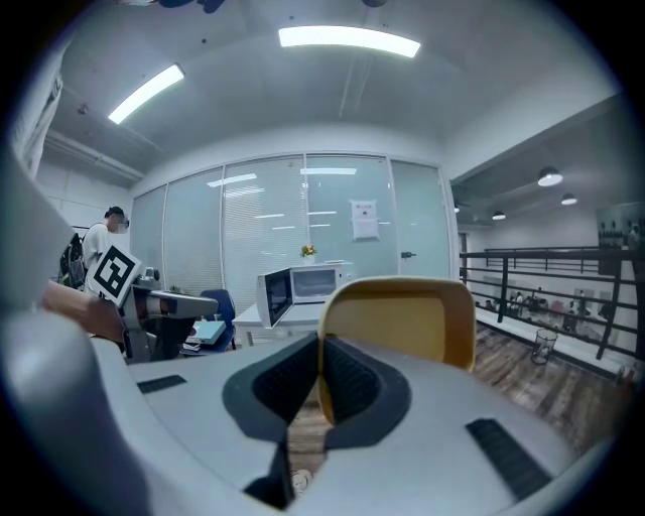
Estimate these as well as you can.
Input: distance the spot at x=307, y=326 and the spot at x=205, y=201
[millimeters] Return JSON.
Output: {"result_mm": 2066}
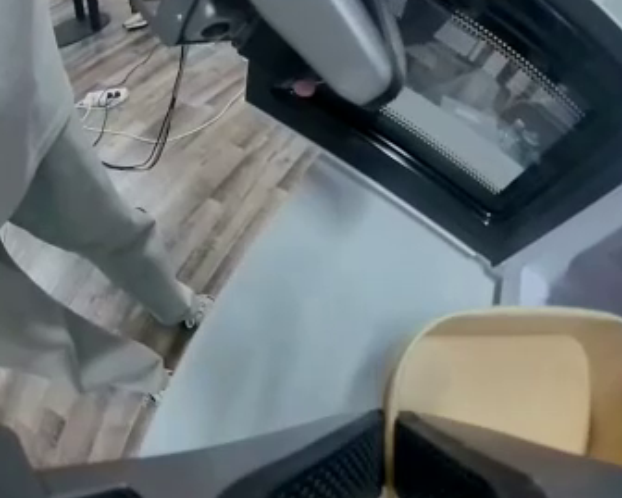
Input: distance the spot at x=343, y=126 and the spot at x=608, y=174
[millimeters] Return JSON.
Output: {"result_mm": 242}
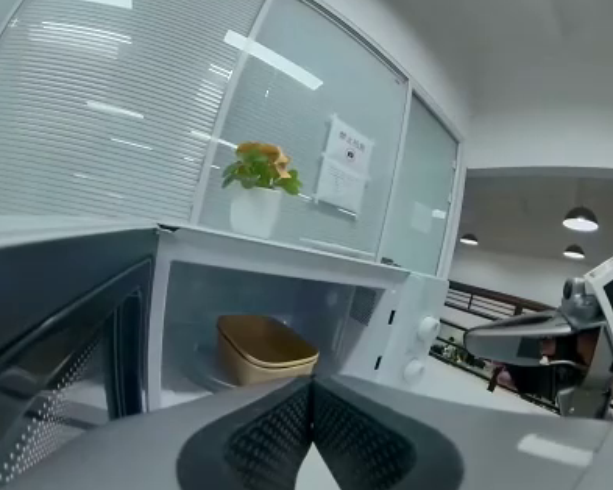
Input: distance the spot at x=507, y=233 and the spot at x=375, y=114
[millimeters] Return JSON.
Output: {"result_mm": 4212}
